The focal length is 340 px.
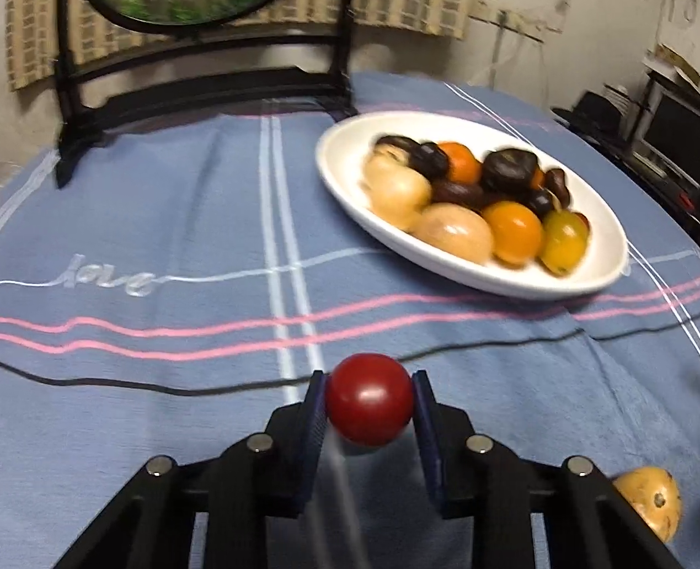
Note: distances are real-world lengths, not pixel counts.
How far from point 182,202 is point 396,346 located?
18.5cm

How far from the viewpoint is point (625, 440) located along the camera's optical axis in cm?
12.1

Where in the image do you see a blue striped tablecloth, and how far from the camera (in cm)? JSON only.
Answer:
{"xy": [147, 384], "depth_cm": 13.0}

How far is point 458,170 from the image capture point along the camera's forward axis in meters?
0.223

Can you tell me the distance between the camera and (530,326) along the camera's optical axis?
17.5 centimetres

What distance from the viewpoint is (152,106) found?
12.26 inches

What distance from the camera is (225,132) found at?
32.2 centimetres

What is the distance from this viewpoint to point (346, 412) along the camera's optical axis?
0.103 meters

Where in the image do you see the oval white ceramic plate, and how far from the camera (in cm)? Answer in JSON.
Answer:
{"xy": [470, 269], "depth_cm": 15.4}

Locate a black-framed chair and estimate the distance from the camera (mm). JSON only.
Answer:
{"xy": [202, 92], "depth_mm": 324}

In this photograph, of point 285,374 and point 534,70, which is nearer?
point 285,374

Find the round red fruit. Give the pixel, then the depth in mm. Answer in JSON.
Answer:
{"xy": [370, 399], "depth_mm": 102}

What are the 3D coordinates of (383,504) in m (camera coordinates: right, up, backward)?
(0.012, -0.084, -0.110)

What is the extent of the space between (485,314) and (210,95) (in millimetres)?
370

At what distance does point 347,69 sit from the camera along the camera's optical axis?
34.6 centimetres

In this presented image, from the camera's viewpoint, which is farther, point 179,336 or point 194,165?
point 194,165

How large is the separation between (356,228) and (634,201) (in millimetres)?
381

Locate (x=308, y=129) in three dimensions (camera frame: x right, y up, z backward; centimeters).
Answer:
(-4.7, 17.1, -34.8)

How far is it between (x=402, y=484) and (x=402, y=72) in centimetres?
113.2

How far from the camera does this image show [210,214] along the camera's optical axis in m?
0.220
